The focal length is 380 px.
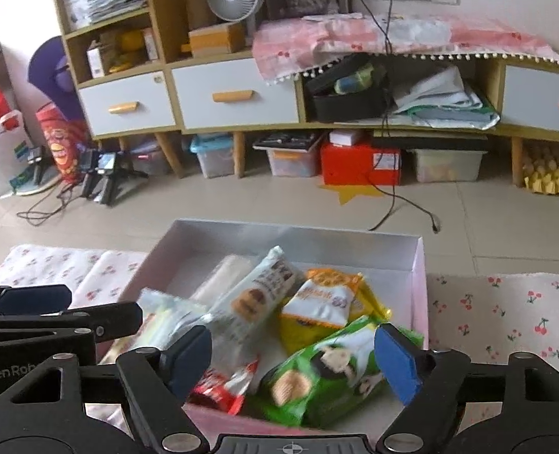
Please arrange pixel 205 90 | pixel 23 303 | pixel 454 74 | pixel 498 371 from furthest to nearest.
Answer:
pixel 205 90 > pixel 454 74 > pixel 23 303 > pixel 498 371

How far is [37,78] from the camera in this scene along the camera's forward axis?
3.687 feet

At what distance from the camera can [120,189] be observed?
130.1 centimetres

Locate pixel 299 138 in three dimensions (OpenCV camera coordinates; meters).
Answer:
(0.056, -0.260, 1.088)

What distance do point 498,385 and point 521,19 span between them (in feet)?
4.188

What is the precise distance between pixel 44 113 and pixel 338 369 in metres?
1.537

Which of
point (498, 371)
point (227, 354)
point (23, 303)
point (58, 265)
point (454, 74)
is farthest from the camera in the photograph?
point (454, 74)

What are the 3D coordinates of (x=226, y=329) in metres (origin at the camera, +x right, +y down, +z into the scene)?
(-0.038, 0.073, 0.263)

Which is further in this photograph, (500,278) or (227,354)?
(500,278)

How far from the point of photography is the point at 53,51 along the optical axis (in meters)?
1.115

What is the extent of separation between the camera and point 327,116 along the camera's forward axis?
994mm

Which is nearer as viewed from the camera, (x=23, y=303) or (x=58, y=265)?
(x=23, y=303)

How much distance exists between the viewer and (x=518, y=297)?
30.4cm

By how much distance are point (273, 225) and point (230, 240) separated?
52 millimetres

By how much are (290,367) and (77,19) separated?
1282 mm

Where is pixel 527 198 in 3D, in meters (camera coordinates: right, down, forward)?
(0.726, -0.090, 0.939)

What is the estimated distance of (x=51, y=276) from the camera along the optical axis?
16.78 inches

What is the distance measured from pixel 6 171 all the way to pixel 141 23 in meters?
0.986

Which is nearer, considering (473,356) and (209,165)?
(473,356)

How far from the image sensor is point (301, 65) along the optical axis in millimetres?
923

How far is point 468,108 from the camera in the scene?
0.865 meters

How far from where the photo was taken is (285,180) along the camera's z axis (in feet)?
3.861

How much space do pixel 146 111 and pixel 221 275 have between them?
3.155 ft
